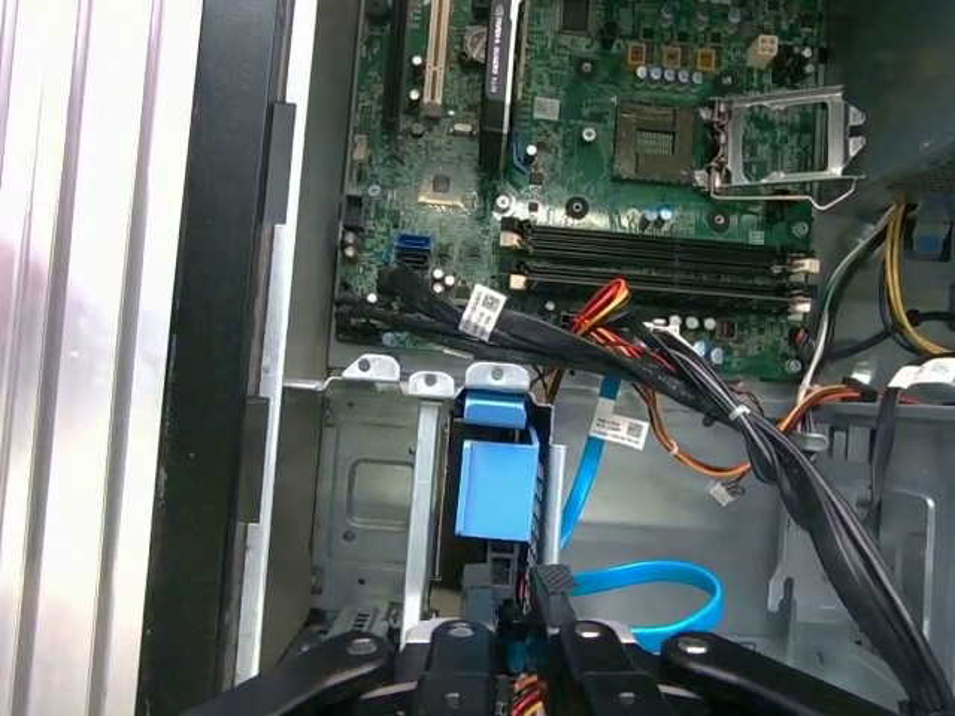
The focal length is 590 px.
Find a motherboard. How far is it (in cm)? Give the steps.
Position in the image: (539, 142)
Opposite edges: (347, 162), (806, 190)
Span in pixels = sqrt((806 - 347)^2 + (190 - 162)^2) = 460 px
Physical span ≈ 23.7 cm
Depth = focal length * physical span / span in pixels = 590 * 23.7 / 460 = 30.4 cm
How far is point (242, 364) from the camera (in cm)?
14.6
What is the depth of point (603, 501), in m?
0.319
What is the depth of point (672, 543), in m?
0.320
